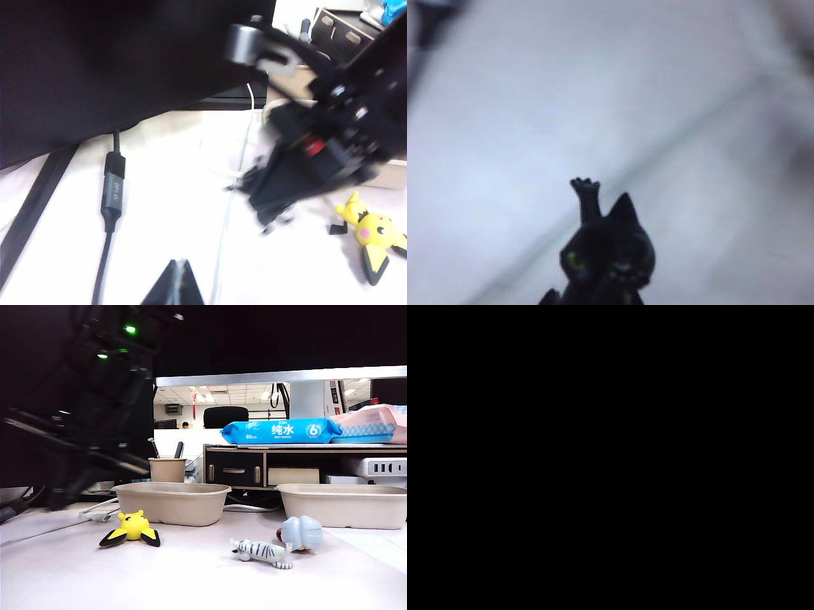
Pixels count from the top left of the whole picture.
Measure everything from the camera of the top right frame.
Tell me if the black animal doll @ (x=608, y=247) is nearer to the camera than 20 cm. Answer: Yes
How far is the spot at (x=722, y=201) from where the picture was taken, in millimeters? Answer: That's 127 mm.
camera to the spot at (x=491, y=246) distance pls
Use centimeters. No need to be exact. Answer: Approximately 17 cm.
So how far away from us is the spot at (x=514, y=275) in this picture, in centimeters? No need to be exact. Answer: About 17 cm.
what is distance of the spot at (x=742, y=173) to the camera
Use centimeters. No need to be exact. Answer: I'd estimate 12 cm.
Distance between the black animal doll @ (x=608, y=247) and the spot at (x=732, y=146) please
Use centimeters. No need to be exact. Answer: About 5 cm apart.
